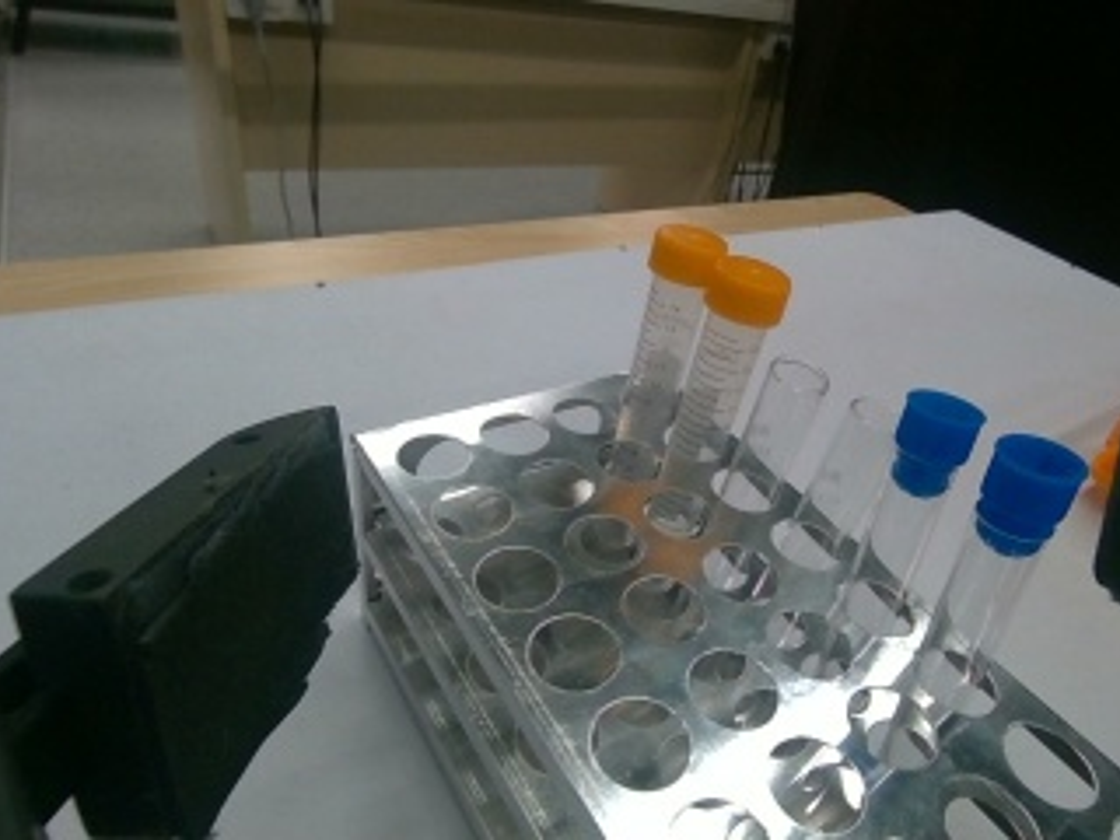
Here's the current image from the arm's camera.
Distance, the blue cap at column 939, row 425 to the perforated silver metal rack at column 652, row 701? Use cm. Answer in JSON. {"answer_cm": 8.0}
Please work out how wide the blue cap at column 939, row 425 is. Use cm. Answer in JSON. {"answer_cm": 1.4}
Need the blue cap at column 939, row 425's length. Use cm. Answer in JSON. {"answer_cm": 2.2}
